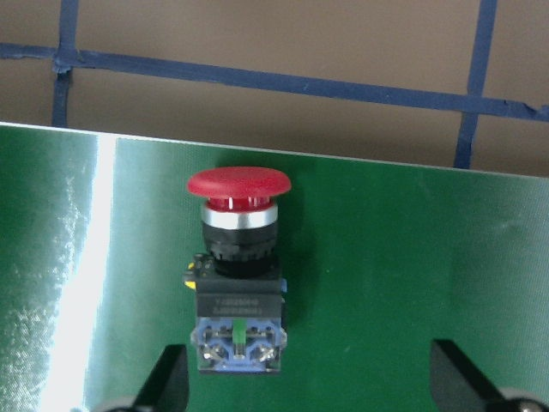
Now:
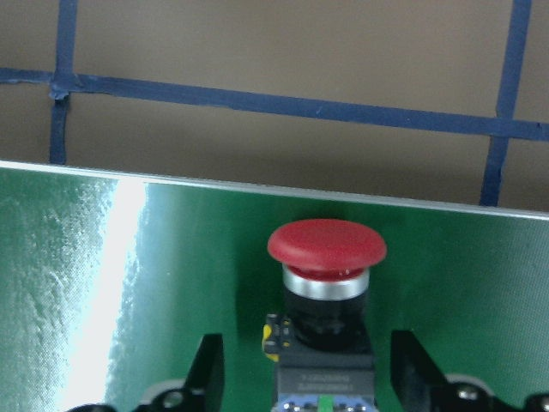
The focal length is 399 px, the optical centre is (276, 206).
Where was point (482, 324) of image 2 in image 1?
[451, 270]
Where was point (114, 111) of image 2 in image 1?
[114, 85]
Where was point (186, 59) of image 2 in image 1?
[183, 37]
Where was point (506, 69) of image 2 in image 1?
[476, 51]
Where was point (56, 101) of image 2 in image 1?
[58, 75]
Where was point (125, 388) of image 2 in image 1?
[127, 331]
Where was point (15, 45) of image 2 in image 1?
[20, 22]
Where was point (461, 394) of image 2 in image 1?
on the gripper
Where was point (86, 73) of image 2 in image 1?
[88, 49]
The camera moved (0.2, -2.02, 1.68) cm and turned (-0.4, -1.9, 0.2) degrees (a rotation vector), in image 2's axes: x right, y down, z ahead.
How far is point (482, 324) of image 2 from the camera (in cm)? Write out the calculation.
Match in image 1: (451, 270)
Lens distortion: small
Without the rotation = (451, 270) rotated by (0.4, 1.9, -0.2) degrees = (467, 267)
Disparity in y = 267 - 324 = -57 px
Pixels from centre = 267 - 206 = 61 px
Depth = (focal length * move down - pixels from centre * move ahead) / disparity = (399 * (-2.02) - 61 * 1.68) / (-57) = (-805.98 - 102.48) / (-57) = -908.46 / (-57) = 15.9 cm
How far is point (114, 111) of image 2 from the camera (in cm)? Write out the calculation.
Match in image 1: (114, 85)
Lens distortion: small
Without the rotation = (114, 85) rotated by (0.4, 1.9, -0.2) degrees = (128, 84)
Disparity in y = 84 - 111 = -27 px
Pixels from centre = 84 - 206 = -122 px
Depth = (focal length * move down - pixels from centre * move ahead) / disparity = (399 * (-2.02) - (-122) * 1.68) / (-27) = (-805.98 - (-204.96)) / (-27) = -601.02 / (-27) = 22.3 cm
